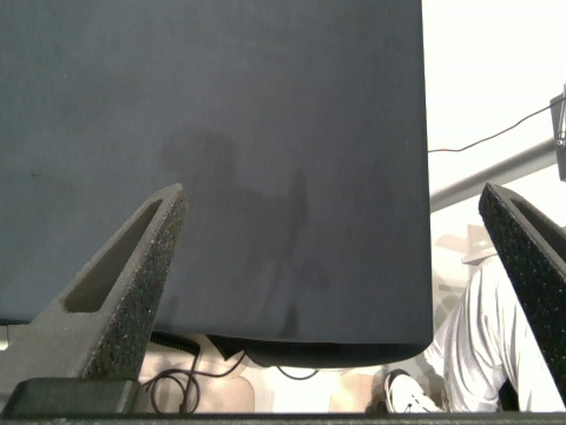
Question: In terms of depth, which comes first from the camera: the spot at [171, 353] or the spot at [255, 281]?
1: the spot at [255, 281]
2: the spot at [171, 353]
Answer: 1

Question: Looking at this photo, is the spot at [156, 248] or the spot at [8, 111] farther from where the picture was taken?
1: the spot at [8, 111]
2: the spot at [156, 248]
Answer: 1

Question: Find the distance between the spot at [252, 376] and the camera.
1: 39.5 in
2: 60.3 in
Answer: 1

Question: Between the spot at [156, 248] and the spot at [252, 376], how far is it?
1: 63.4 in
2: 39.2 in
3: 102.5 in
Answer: 2

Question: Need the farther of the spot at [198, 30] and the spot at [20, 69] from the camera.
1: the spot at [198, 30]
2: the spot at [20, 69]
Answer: 1

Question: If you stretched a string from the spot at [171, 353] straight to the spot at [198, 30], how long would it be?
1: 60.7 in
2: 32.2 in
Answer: 2

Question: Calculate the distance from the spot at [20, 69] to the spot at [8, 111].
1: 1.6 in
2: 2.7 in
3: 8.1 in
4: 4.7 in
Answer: 1

